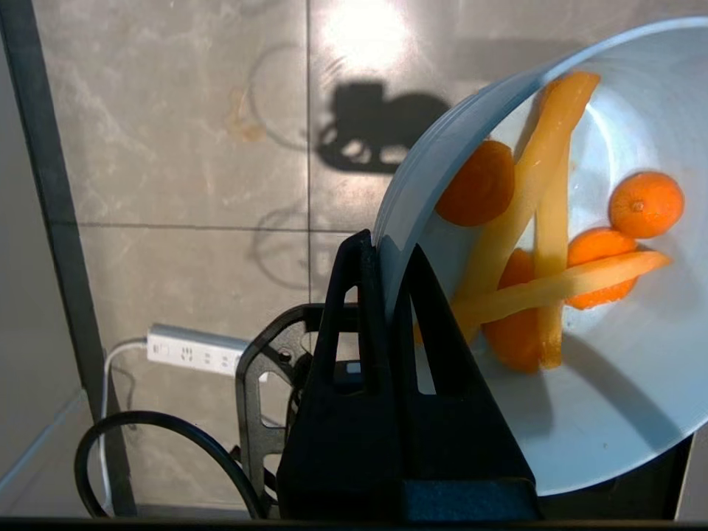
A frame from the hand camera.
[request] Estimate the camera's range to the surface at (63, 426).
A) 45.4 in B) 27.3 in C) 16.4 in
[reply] B)
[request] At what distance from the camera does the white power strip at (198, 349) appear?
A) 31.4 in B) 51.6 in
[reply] A)
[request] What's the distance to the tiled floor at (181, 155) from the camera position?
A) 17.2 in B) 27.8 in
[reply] B)
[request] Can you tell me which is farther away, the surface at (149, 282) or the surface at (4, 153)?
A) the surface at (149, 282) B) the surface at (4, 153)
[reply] A)
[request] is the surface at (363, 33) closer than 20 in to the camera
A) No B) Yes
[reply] A)
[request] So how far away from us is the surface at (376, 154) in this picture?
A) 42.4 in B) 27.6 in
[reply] B)
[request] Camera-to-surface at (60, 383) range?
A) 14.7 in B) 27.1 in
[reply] B)
